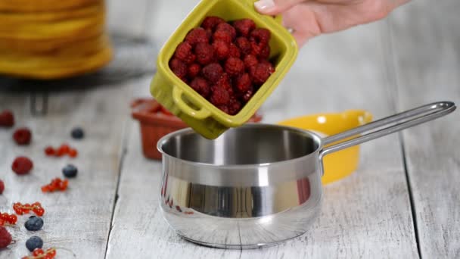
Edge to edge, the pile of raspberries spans 89 millimetres.
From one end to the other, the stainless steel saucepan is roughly 267 millimetres.
